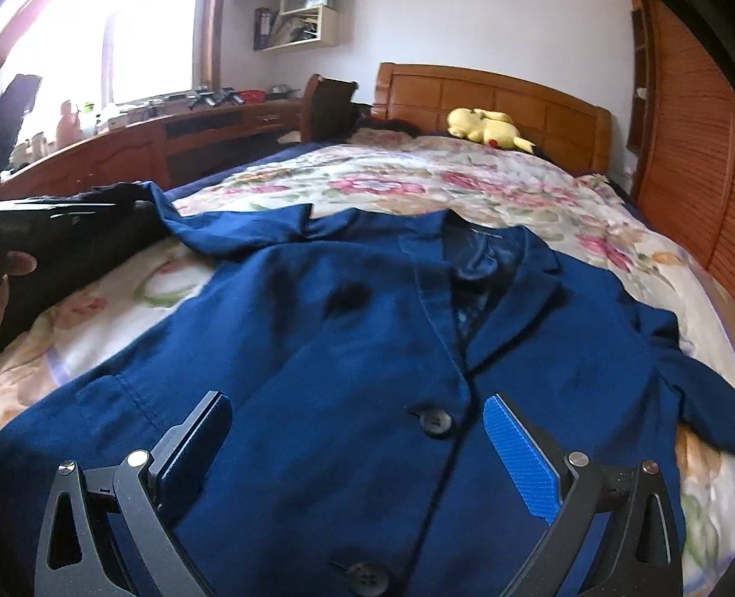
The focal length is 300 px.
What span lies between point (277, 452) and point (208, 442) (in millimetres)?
62

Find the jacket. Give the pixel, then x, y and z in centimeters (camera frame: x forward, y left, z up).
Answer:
(360, 347), at (21.1, 0.5, -3.5)

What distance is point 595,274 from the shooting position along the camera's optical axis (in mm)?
309

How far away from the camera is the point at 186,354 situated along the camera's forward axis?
0.584 feet

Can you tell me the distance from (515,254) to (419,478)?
32.3cm

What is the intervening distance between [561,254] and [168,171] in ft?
4.482

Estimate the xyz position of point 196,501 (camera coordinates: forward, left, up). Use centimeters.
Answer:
(9.7, 7.9, -9.3)

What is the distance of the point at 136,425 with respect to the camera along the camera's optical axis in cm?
12.4

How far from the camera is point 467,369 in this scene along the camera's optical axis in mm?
203

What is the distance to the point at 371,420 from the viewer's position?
6.19 inches

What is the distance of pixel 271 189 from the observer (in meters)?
0.591

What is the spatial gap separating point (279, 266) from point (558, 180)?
1231 mm

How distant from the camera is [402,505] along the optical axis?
0.382 feet

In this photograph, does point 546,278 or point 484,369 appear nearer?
point 484,369

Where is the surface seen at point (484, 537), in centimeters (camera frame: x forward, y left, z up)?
(10.0, -5.7, -11.3)

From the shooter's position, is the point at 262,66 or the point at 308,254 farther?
the point at 262,66

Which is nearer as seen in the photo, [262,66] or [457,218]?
[457,218]

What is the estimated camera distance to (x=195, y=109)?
1131 mm
